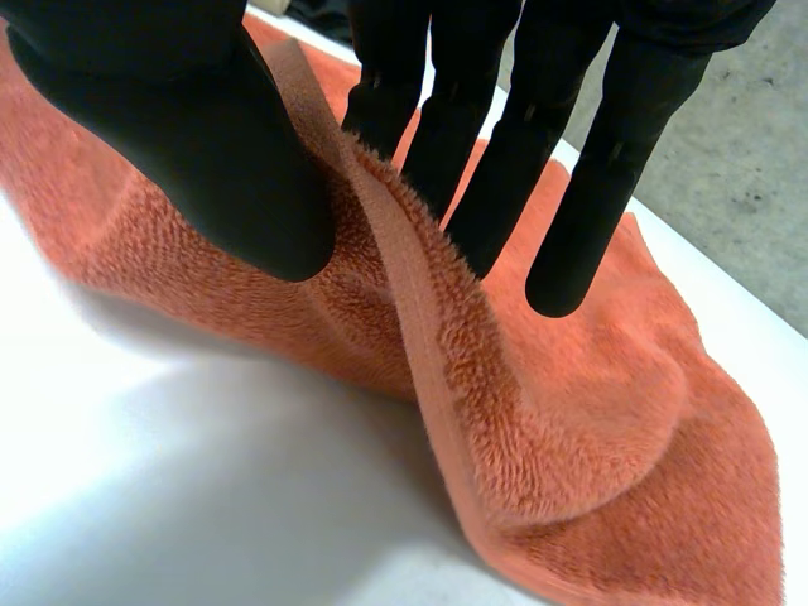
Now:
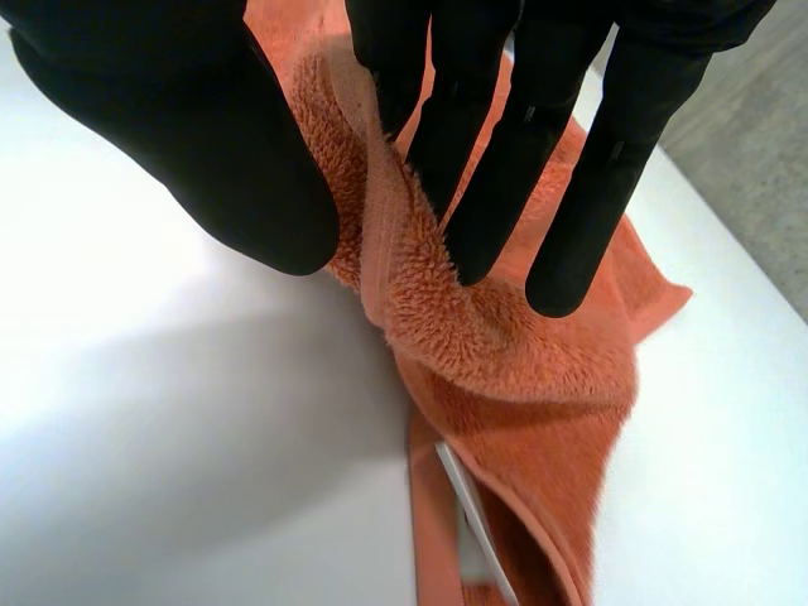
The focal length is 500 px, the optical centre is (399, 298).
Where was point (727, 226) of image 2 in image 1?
[644, 203]
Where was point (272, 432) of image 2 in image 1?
[182, 465]
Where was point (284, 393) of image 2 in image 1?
[194, 415]
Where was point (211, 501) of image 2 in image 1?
[103, 568]
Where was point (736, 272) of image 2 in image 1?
[662, 241]
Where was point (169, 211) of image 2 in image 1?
[24, 230]
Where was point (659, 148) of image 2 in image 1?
[565, 142]
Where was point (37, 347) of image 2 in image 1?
out of view
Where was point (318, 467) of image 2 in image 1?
[249, 497]
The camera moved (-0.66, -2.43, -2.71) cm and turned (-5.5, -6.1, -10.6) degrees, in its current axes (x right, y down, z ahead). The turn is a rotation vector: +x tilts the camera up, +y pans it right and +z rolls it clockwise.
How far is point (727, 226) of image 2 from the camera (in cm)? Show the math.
Same point in image 1: (644, 203)
Lens distortion: small
Corrected for the turn = (644, 203) rotated by (5.5, 6.1, 10.6) degrees = (739, 201)
Parallax in y = 201 - 226 = -25 px
Pixels from centre = 201 - 298 = -97 px
Depth = (focal length * move down - pixels from centre * move ahead) / parallax = (500 * (-2.43) - (-97) * (-2.71)) / (-25) = (-1215 - 262.87) / (-25) = -1477.87 / (-25) = 59.1 cm
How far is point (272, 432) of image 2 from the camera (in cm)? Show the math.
Same point in image 1: (182, 465)
Lens distortion: small
Corrected for the turn = (182, 465) rotated by (5.5, 6.1, 10.6) degrees = (226, 373)
Parallax in y = 373 - 432 = -59 px
Pixels from centre = 373 - 298 = 75 px
Depth = (focal length * move down - pixels from centre * move ahead) / parallax = (500 * (-2.43) - 75 * (-2.71)) / (-59) = (-1215 - (-203.25)) / (-59) = -1011.75 / (-59) = 17.1 cm
